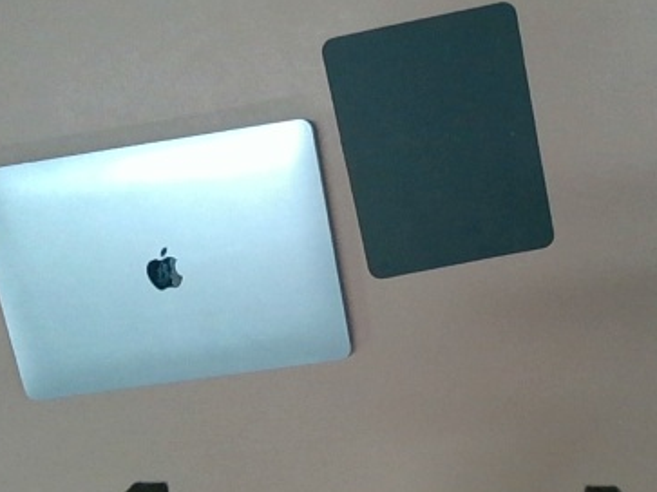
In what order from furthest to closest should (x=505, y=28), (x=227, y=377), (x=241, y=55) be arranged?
(x=227, y=377)
(x=241, y=55)
(x=505, y=28)

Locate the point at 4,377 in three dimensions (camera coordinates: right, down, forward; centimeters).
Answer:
(-29.6, 12.2, 68.6)

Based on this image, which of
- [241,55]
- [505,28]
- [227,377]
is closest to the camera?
[505,28]

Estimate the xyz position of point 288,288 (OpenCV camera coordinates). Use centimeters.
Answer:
(-3.3, 3.7, 62.5)

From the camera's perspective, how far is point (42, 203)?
647 mm

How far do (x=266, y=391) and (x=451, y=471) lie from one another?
0.186 m

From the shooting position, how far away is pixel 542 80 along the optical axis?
1.876ft

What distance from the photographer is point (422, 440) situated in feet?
2.097

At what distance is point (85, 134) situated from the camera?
2.092 feet

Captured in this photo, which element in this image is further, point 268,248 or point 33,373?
point 33,373

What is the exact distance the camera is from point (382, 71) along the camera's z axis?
1.937ft

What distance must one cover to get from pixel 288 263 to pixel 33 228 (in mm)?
227

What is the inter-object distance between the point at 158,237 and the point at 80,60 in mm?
163

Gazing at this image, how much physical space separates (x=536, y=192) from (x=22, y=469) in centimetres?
54.5

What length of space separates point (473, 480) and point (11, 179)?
1.614 feet

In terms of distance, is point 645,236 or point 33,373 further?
point 33,373

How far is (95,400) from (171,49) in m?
0.326

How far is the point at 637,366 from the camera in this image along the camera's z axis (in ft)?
1.964

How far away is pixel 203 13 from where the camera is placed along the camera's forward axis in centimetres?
60.6

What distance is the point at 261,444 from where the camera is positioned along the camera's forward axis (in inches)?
26.05

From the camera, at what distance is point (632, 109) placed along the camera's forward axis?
56.5 centimetres

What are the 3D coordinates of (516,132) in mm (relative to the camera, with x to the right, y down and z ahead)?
(160, -96, 581)

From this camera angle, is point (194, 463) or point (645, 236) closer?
point (645, 236)
